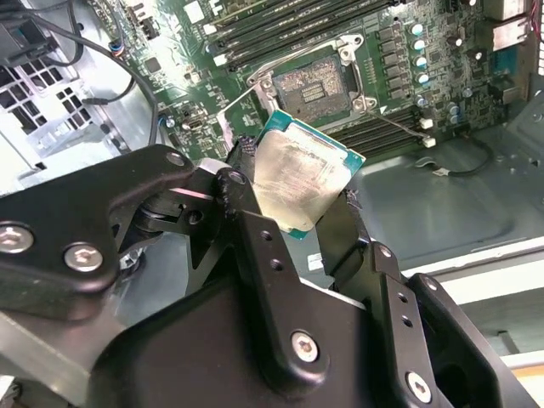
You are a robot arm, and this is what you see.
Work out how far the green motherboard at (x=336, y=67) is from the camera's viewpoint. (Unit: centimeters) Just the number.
28.3
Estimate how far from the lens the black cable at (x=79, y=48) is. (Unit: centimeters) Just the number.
26.9
